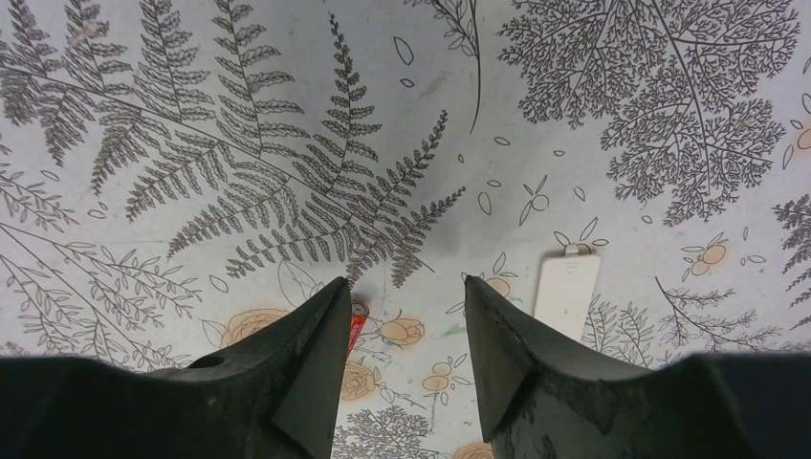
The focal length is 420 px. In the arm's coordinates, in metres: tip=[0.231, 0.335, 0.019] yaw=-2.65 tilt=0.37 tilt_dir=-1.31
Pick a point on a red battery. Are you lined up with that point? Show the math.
Red battery: at (364, 315)
Going straight down, the gripper lands at: (404, 263)
Offset right in the image ~ -0.017 m
Offset up in the image ~ -0.025 m
Image right, in the arm's axes = (cos(yaw), sin(yaw)) = (cos(-2.65), sin(-2.65)) = (-0.882, -0.472)
Image up, in the arm's axes = (-sin(yaw), cos(yaw)) = (0.472, -0.882)
Move = offset right * image right + offset up * image up = -0.017 * (-0.882, -0.472) + (-0.025) * (0.472, -0.882) = (0.003, 0.030) m
New position = tip + move = (0.231, 0.335) + (0.003, 0.030) = (0.234, 0.365) m
Length of the move = sqrt(0.003**2 + 0.030**2) = 0.030 m
Lined up (within 0.02 m)? 0.030 >= 0.02, so no
